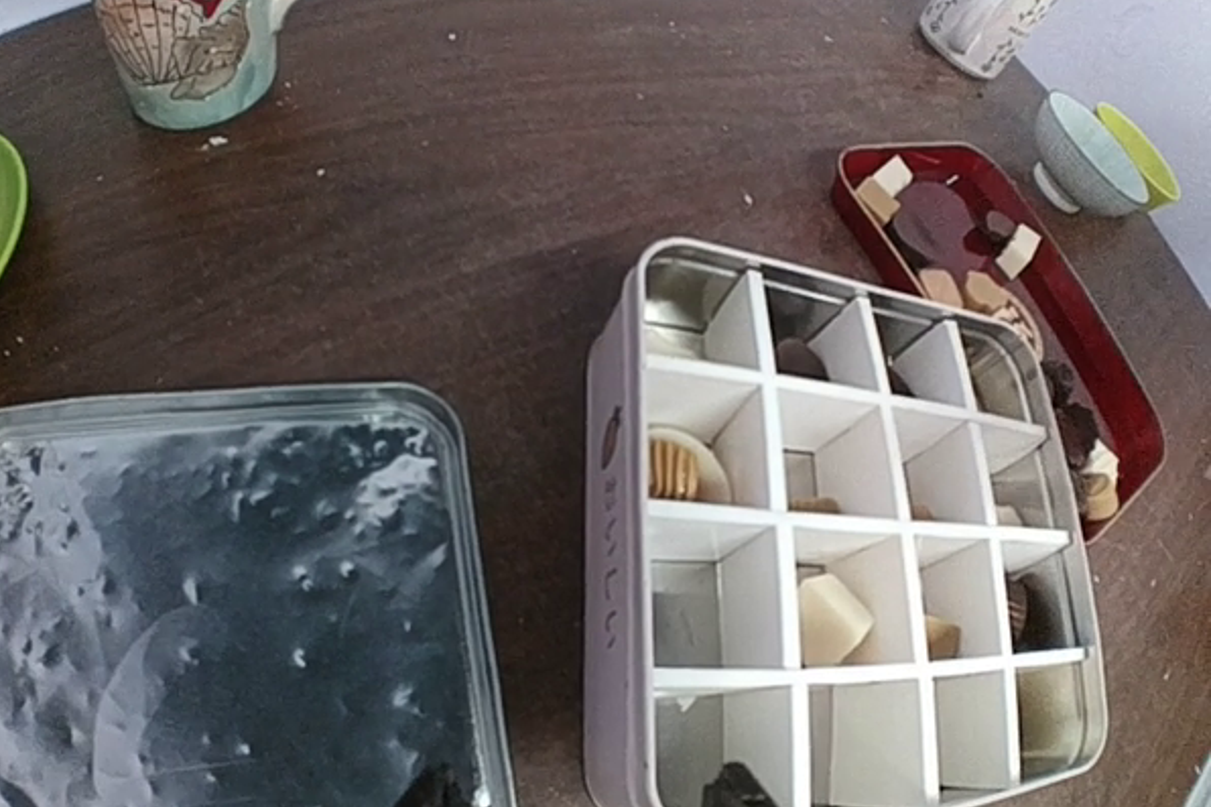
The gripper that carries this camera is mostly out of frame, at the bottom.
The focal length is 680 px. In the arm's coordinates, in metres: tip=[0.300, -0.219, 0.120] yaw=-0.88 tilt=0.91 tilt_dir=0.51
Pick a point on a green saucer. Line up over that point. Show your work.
Green saucer: at (3, 218)
Going straight down, the gripper lands at: (501, 774)
Error right in the image: about -0.225 m
Error up in the image: about 0.174 m
Image right, in the arm's axes = (cos(yaw), sin(yaw)) = (cos(-0.88), sin(-0.88)) = (0.637, -0.771)
Image up, in the arm's axes = (-sin(yaw), cos(yaw)) = (0.771, 0.637)
Move = error right * image right + error up * image up = -0.225 * (0.637, -0.771) + 0.174 * (0.771, 0.637) = (-0.009, 0.284) m
Goal = tip + move = (0.300, -0.219) + (-0.009, 0.284) = (0.291, 0.065) m
Length of the move = sqrt((-0.009)^2 + 0.284^2) = 0.284 m
Lined up to begin with (within 0.02 m)? 0.284 >= 0.02, so no
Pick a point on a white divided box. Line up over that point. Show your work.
White divided box: at (947, 480)
Going straight down, the gripper lands at: (501, 774)
Error right in the image: about 0.154 m
Error up in the image: about 0.096 m
Image right, in the arm's axes = (cos(yaw), sin(yaw)) = (cos(-0.88), sin(-0.88)) = (0.637, -0.771)
Image up, in the arm's axes = (-sin(yaw), cos(yaw)) = (0.771, 0.637)
Move = error right * image right + error up * image up = 0.154 * (0.637, -0.771) + 0.096 * (0.771, 0.637) = (0.172, -0.058) m
Goal = tip + move = (0.300, -0.219) + (0.172, -0.058) = (0.472, -0.277) m
Length of the move = sqrt(0.172^2 + (-0.058)^2) = 0.182 m
Lined up to begin with (within 0.02 m)? 0.182 >= 0.02, so no
